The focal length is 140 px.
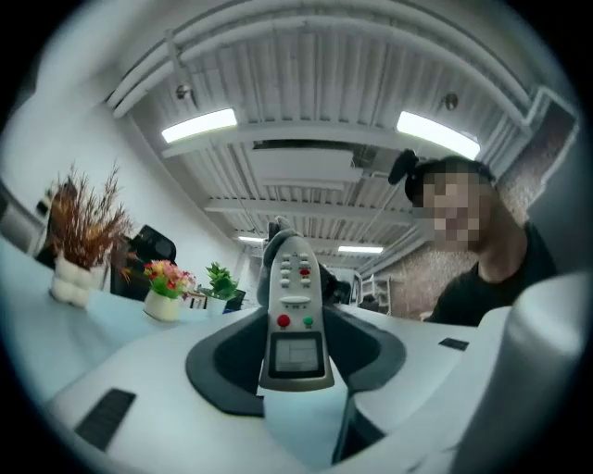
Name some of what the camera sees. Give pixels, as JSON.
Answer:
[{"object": "remote control", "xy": [295, 318]}]

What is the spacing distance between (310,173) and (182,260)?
12.496ft

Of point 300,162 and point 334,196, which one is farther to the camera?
point 334,196

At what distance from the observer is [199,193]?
3.494 metres

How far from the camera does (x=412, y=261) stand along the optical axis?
150.91 inches

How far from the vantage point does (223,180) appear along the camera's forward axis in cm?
319.9

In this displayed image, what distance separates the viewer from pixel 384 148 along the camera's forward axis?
2.018 metres

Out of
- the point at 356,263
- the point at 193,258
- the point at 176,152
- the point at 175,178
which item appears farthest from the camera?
the point at 356,263

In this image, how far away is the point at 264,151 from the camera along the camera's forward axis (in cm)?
208.4

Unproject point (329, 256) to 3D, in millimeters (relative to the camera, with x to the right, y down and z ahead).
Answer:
(1569, 1025, 6287)

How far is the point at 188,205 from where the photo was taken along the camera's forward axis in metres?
3.212

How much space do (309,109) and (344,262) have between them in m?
5.909

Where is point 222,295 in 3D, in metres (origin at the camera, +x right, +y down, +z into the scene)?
(-0.425, 0.360, 0.730)

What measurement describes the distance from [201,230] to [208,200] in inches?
38.17

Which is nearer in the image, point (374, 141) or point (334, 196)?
point (374, 141)

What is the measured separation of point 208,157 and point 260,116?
5.275 feet

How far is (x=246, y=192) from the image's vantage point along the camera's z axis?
11.560 ft

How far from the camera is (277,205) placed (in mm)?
3651
